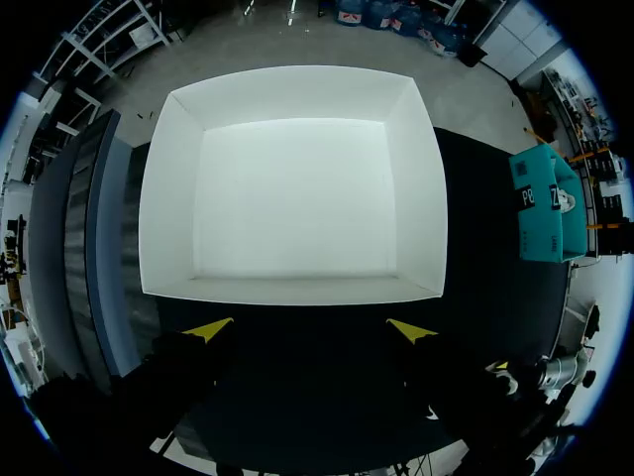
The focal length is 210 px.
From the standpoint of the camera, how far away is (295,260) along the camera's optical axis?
346 mm

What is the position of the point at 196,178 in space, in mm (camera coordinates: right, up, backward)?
(-224, 125, -343)

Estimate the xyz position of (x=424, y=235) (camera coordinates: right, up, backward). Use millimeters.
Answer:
(150, 11, -256)

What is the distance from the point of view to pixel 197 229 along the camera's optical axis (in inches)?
13.48

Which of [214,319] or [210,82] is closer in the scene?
[210,82]

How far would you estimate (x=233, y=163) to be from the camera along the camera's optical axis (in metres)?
0.345

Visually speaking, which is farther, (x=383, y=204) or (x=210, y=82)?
(x=383, y=204)

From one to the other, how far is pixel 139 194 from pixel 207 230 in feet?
0.723

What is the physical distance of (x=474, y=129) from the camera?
346mm

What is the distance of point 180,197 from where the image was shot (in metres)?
0.297

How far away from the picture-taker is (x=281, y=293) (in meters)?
0.246

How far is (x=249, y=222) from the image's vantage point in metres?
0.345

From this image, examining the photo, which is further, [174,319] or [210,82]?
[174,319]

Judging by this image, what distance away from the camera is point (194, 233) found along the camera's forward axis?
0.342 meters

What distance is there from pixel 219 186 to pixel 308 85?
0.233 m

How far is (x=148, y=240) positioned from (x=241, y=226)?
163 mm

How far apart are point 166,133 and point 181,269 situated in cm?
22.3

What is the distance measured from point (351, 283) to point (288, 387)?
0.253 m

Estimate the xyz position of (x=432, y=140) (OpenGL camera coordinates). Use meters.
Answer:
(0.150, 0.131, -0.211)

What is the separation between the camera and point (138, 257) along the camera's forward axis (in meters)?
0.343

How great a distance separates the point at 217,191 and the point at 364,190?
0.262 m
